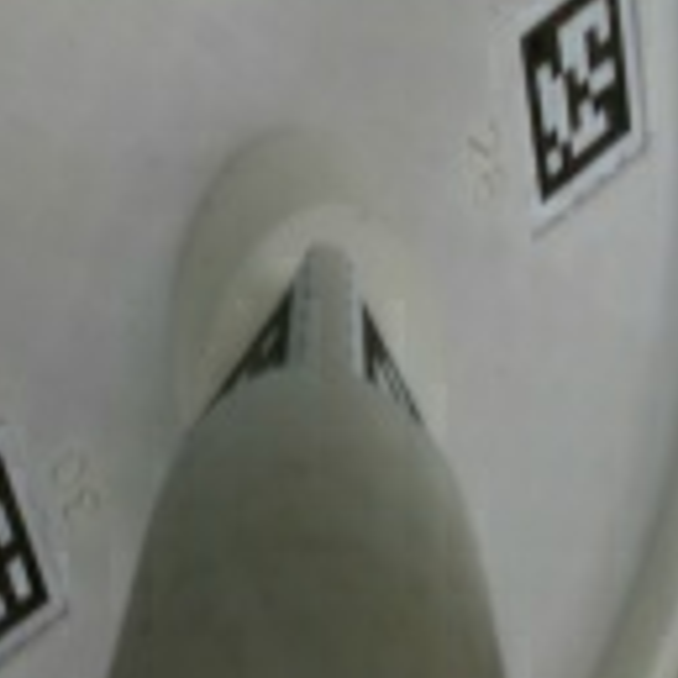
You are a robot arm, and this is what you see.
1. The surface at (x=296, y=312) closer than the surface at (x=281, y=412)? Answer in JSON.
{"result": false}
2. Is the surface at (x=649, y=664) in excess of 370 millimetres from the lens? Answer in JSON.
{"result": false}
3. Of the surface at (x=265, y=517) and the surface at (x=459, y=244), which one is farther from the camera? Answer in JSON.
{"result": "surface at (x=459, y=244)"}
